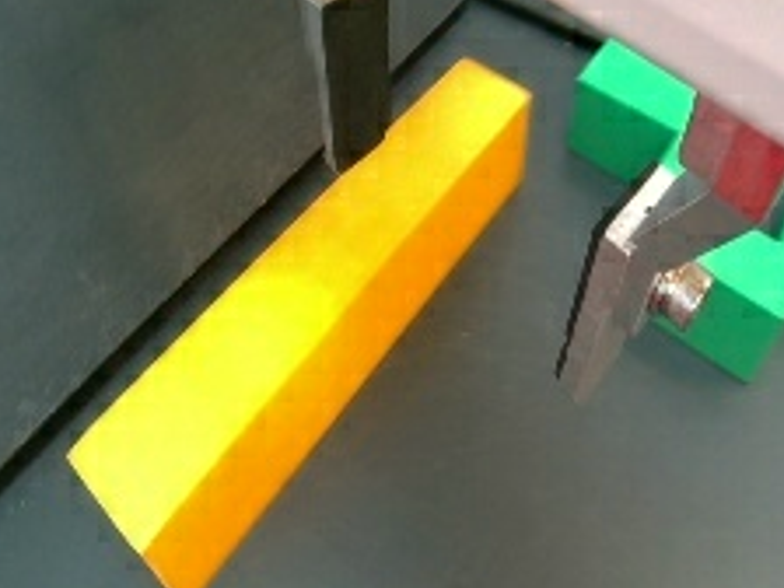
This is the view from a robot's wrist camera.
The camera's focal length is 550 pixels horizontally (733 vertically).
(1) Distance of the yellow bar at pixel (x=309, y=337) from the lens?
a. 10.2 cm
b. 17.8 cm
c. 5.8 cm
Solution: b
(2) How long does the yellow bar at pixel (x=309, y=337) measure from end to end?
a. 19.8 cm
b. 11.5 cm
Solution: a
